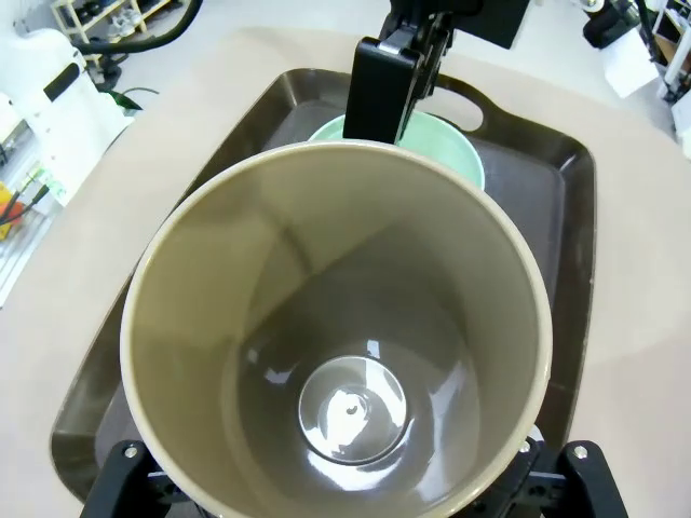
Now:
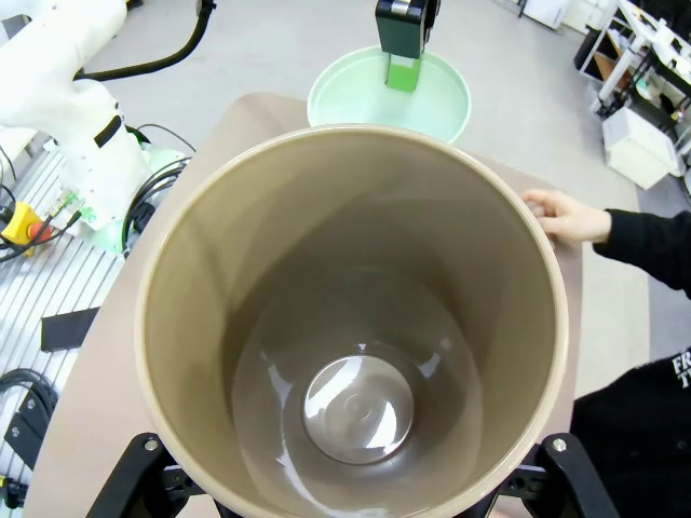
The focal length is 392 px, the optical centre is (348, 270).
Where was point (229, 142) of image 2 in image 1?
[200, 79]
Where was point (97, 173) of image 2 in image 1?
[56, 134]
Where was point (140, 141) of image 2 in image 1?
[126, 107]
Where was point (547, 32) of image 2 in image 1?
hidden
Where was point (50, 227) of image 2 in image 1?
[18, 204]
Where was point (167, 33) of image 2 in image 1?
[207, 30]
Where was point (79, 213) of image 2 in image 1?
[46, 187]
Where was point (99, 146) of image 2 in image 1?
[52, 99]
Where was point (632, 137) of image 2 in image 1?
out of view
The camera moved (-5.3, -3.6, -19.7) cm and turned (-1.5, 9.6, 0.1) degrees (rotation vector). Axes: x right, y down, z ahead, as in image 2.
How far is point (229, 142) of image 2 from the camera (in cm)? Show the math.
Same point in image 1: (200, 79)
Lens distortion: too large to triangulate
Depth ≈ 54.5 cm
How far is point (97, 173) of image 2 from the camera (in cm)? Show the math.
Same point in image 1: (56, 134)
Lens distortion: too large to triangulate
Depth ≈ 51.8 cm
